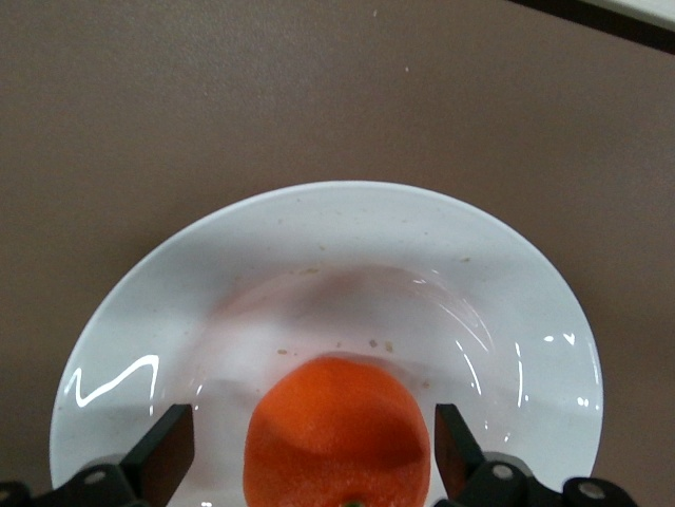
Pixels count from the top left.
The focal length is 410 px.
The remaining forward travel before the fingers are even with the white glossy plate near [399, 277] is 1.7 centimetres.
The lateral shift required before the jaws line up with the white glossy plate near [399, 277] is 3.5 centimetres to the right.
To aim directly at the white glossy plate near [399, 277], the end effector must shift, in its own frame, up.
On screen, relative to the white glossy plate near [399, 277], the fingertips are lower.
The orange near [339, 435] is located 2.6 centimetres from the end effector's fingertips.
